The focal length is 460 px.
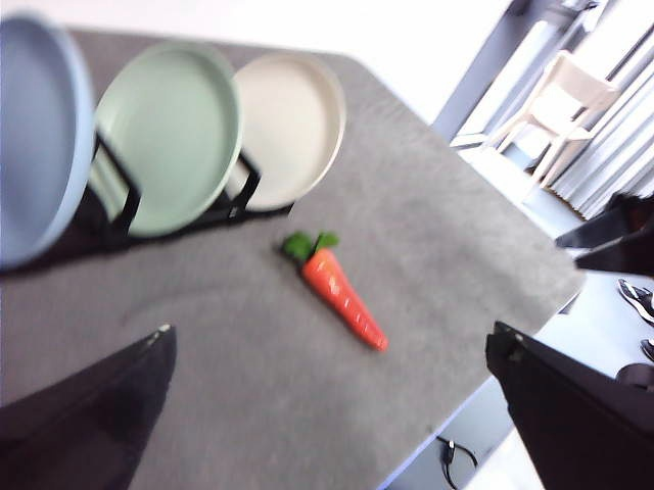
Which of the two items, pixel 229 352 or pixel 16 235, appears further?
pixel 229 352

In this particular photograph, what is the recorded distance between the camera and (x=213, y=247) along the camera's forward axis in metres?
0.54

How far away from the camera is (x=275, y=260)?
57.3 cm

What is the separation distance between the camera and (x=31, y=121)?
0.40 m

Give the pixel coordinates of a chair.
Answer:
[557, 96]

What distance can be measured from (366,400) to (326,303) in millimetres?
125

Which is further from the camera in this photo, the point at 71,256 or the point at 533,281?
the point at 533,281

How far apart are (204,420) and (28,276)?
8.14 inches

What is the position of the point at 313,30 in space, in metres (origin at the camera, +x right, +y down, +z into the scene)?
(-0.049, -0.499, 1.078)

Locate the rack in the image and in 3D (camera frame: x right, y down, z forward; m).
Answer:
(114, 231), at (-0.220, -0.015, 0.468)

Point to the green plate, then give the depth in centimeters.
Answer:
(169, 134), 50.5 centimeters

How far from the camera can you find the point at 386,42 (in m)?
1.28

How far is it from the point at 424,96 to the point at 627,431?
5.648 ft

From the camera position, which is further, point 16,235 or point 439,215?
point 439,215

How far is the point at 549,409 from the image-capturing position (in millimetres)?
104

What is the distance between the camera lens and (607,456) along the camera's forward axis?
0.283 feet

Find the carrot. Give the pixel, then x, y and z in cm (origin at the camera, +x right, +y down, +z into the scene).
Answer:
(342,290), at (1.0, 5.4, 55.4)

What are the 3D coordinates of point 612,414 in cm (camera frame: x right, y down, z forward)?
(5.0, 3.1, 8.4)

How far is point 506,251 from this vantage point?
846mm

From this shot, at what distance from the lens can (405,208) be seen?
0.80 m

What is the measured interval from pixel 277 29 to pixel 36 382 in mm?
871
